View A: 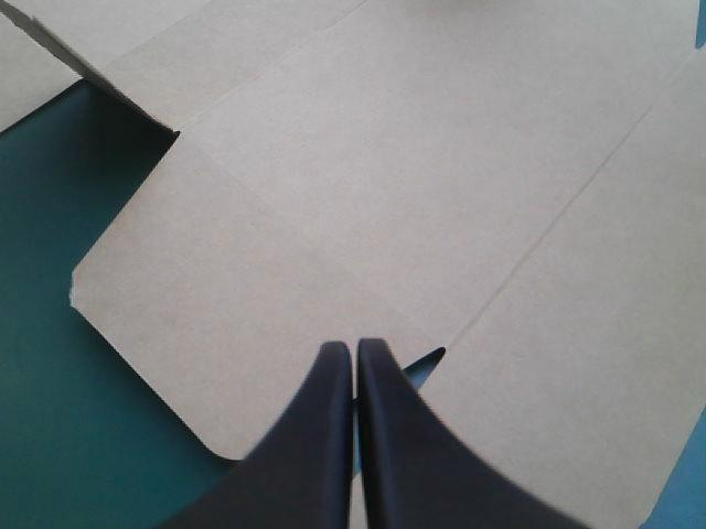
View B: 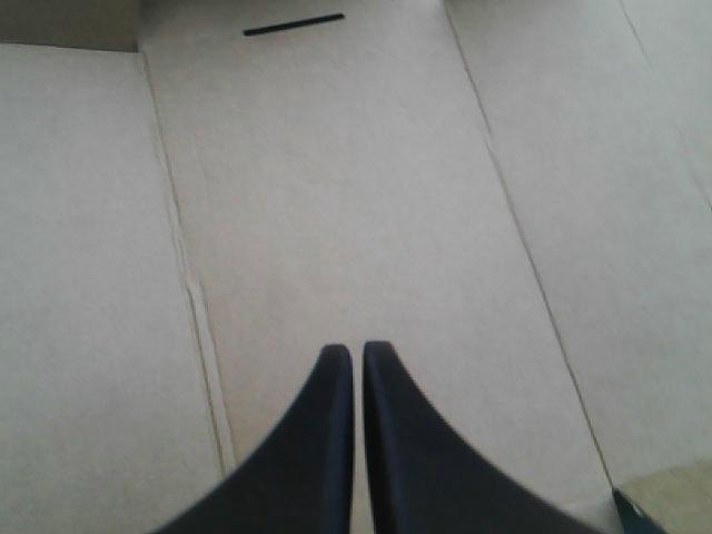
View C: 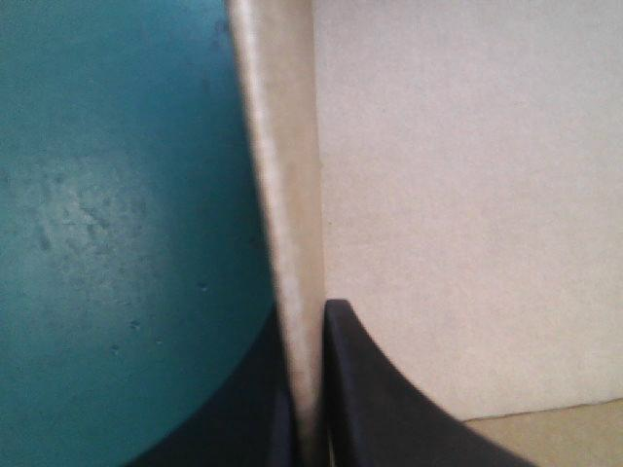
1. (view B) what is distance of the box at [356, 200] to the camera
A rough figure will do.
31 cm
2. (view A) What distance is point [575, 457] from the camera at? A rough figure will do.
25 cm
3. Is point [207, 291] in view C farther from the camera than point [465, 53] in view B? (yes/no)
no
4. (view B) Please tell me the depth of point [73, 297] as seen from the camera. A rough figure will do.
29 cm
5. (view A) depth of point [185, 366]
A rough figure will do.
26 cm
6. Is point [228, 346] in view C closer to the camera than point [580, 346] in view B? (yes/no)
yes
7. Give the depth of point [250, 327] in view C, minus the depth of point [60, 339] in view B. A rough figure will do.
-9 cm
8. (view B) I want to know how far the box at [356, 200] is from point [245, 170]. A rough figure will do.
7 cm
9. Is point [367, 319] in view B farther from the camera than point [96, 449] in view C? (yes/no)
yes
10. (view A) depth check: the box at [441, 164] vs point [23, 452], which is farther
the box at [441, 164]
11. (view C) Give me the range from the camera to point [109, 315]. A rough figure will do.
19 cm
